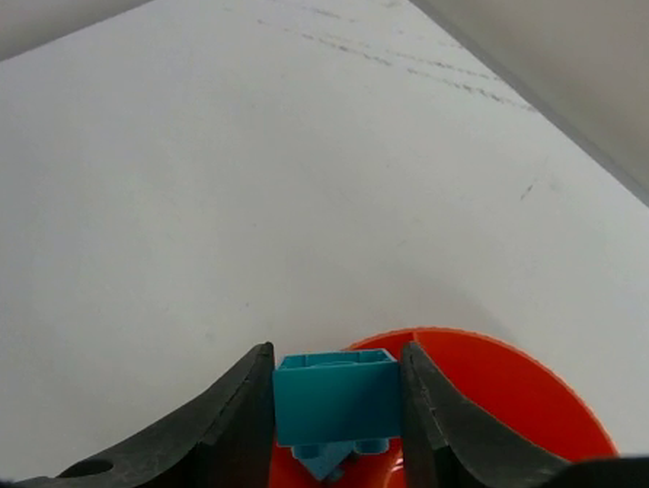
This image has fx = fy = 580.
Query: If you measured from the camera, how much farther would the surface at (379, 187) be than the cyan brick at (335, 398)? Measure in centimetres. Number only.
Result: 24.5
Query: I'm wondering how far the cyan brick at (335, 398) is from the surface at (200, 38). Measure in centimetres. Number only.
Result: 36.2
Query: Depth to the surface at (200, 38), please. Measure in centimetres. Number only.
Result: 43.5
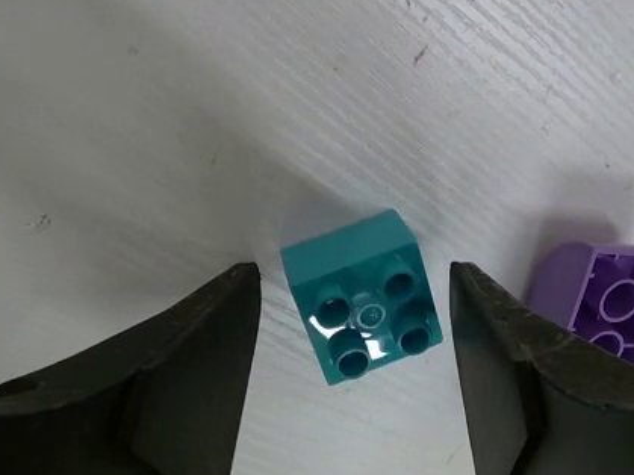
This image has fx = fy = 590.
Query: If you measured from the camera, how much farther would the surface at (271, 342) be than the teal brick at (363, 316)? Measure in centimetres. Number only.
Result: 2.2
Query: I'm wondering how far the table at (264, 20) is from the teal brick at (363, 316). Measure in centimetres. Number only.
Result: 7.1
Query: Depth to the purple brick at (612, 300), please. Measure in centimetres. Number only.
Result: 15.5
